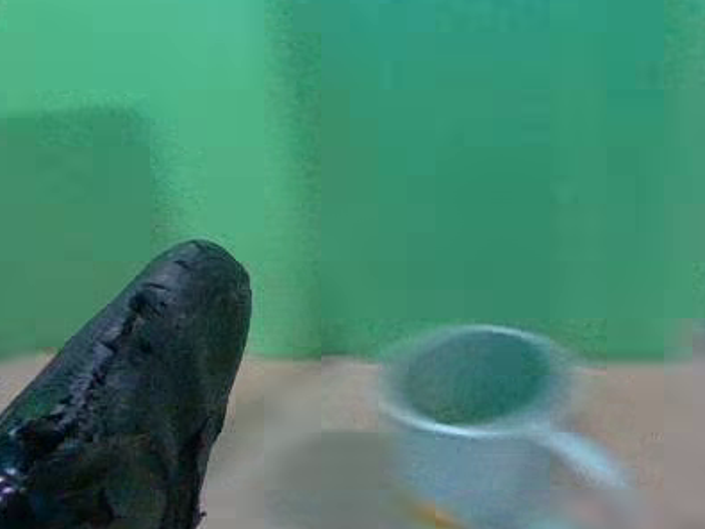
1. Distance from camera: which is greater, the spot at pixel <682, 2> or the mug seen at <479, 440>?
The spot at pixel <682, 2>.
